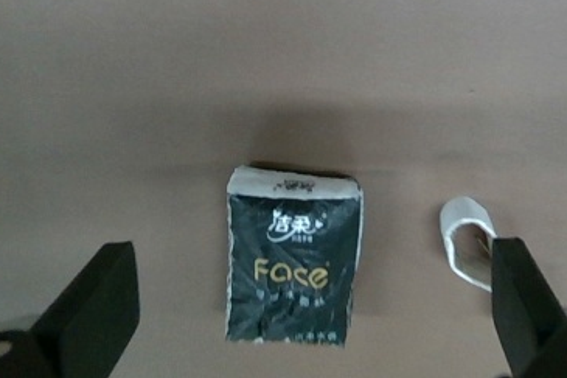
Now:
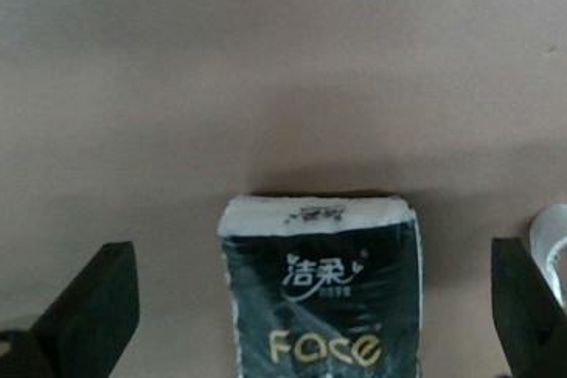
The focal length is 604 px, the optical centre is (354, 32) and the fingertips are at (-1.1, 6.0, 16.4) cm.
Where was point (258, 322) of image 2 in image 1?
[247, 252]
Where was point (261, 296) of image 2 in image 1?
[252, 235]
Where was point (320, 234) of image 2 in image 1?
[297, 199]
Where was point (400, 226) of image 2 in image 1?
[350, 200]
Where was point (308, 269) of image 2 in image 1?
[286, 222]
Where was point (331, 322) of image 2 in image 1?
[297, 258]
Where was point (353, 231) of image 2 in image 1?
[319, 200]
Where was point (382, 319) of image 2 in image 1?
[331, 259]
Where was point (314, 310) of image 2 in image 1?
[287, 249]
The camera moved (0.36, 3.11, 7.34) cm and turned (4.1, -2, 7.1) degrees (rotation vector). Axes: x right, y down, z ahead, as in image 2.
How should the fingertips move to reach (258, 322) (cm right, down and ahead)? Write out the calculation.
Same point in image 1: (247, 252)
Lens distortion: small
Without the rotation = (247, 252) rotated by (-4.1, 2, -7.1) degrees = (297, 312)
Shift in x = 297 - 258 = 39 px
Pixels from centre = 297 - 354 = -57 px
Depth = (focal length * move right - pixels from centre * move ahead) / shift = (604 * 0.36 - (-57) * 7.34) / 39 = (217.44 - (-418.38)) / 39 = 635.82 / 39 = 16.3 cm
Right of the camera = (x - centre x) * depth / focal length = (258 - 354) * 16.3 / 604 = -2.6 cm
Down from the camera = (y - centre y) * depth / focal length = (322 - 32) * 16.3 / 604 = 7.8 cm
From the fingertips = (right, down, depth) - fingertips = (-2.6, 7.8, 16.3) - (-1.1, 6.0, 16.4) = (-1.5, 1.8, -0.1) cm
Would closing now pinch that exact spot? no
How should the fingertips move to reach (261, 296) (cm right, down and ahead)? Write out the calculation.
Same point in image 1: (252, 235)
Lens distortion: small
Without the rotation = (252, 235) rotated by (-4.1, 2, -7.1) degrees = (300, 293)
Shift in x = 300 - 261 = 39 px
Pixels from centre = 300 - 354 = -54 px
Depth = (focal length * move right - pixels from centre * move ahead) / shift = (604 * 0.36 - (-54) * 7.34) / 39 = (217.44 - (-396.36)) / 39 = 613.8 / 39 = 15.7 cm
Right of the camera = (x - centre x) * depth / focal length = (261 - 354) * 15.7 / 604 = -2.4 cm
Down from the camera = (y - centre y) * depth / focal length = (296 - 32) * 15.7 / 604 = 6.9 cm
From the fingertips = (right, down, depth) - fingertips = (-2.4, 6.9, 15.7) - (-1.1, 6.0, 16.4) = (-1.3, 0.9, -0.7) cm
Would closing now pinch that exact spot? yes
